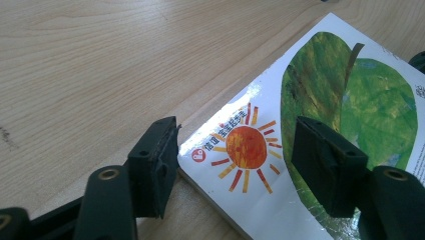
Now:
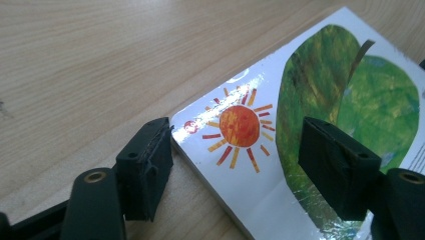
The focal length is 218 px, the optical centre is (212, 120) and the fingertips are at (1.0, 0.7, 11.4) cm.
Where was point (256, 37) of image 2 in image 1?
[250, 52]
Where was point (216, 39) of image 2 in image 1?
[211, 56]
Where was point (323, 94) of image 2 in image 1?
[323, 103]
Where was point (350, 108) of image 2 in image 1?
[351, 114]
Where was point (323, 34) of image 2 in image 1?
[314, 42]
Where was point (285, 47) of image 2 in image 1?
[279, 60]
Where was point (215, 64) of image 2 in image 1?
[211, 82]
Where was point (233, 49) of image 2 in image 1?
[228, 65]
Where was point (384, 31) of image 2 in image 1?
[378, 36]
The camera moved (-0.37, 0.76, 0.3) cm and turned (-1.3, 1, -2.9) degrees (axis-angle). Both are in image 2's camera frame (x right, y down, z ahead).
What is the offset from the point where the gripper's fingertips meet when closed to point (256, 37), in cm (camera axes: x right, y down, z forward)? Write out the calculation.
Match in image 1: (250, 52)
Lens distortion: small
Corrected for the turn = (250, 52) rotated by (1.3, -1, 2.9) degrees = (250, 49)
Disparity in y = 49 − 37 = 12 px
Pixels from centre = 49 − 120 = -71 px
Depth = (focal length × move down − pixels from centre × move ahead) / disparity = (218 × 0.76 − (-71) × 0.3) / 12 = (165.68 − (-21.3)) / 12 = 186.98 / 12 = 15.6 cm
Right of the camera = (x − centre x) × depth / focal length = (256 − 212) × 15.6 / 218 = 3.1 cm
Down from the camera = (y − centre y) × depth / focal length = (37 − 120) × 15.6 / 218 = -5.9 cm
From the fingertips = (right, down, depth) − fingertips = (3.1, -5.9, 15.6) − (1.0, 0.7, 11.4) = (2.1, -6.6, 4.2) cm
Between the fingers? no
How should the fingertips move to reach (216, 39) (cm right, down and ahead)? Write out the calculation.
Match in image 1: (211, 56)
Lens distortion: small
Corrected for the turn = (211, 56) rotated by (1.3, -1, 2.9) degrees = (211, 51)
Disparity in y = 51 − 39 = 12 px
Pixels from centre = 51 − 120 = -69 px
Depth = (focal length × move down − pixels from centre × move ahead) / disparity = (218 × 0.76 − (-69) × 0.3) / 12 = (165.68 − (-20.7)) / 12 = 186.38 / 12 = 15.5 cm
Right of the camera = (x − centre x) × depth / focal length = (216 − 212) × 15.5 / 218 = 0.3 cm
Down from the camera = (y − centre y) × depth / focal length = (39 − 120) × 15.5 / 218 = -5.8 cm
From the fingertips = (right, down, depth) − fingertips = (0.3, -5.8, 15.5) − (1.0, 0.7, 11.4) = (-0.7, -6.5, 4.1) cm
Between the fingers? no
